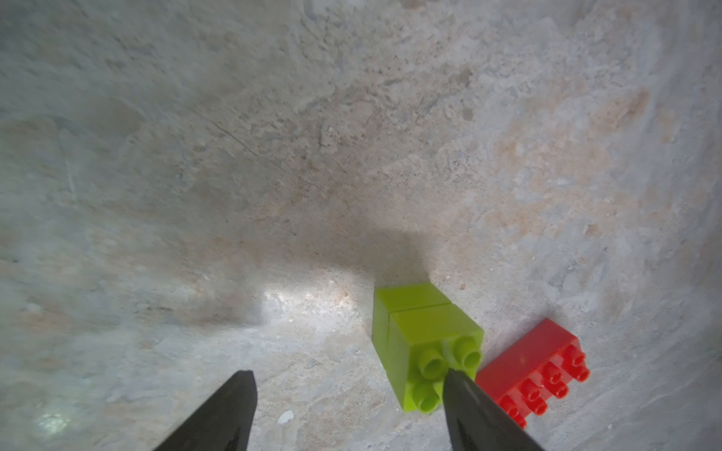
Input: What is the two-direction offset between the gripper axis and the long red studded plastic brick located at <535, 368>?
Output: Right: 106 mm, down: 41 mm.
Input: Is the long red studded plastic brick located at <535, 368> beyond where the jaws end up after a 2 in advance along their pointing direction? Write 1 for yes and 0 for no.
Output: 0
